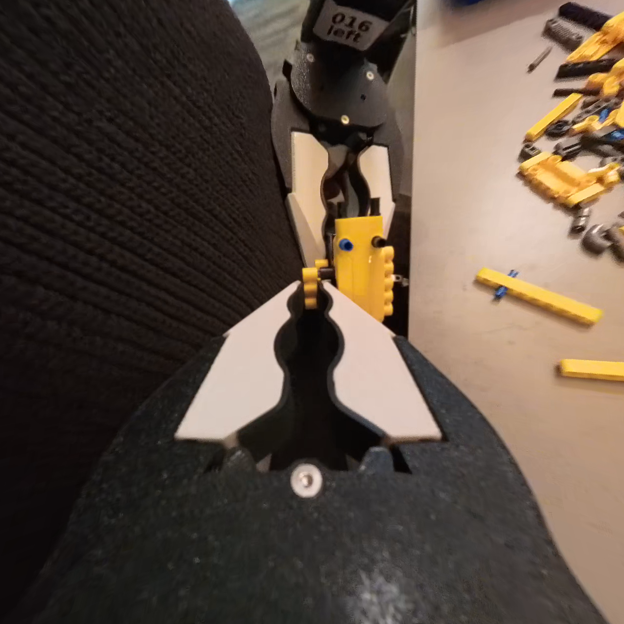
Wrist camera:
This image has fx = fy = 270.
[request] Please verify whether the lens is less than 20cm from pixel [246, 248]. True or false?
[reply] True
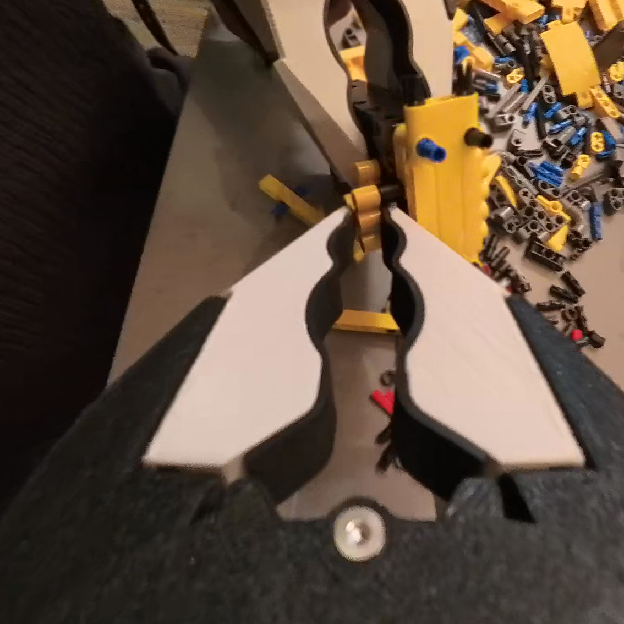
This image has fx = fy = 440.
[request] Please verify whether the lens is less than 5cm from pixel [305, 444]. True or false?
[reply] False
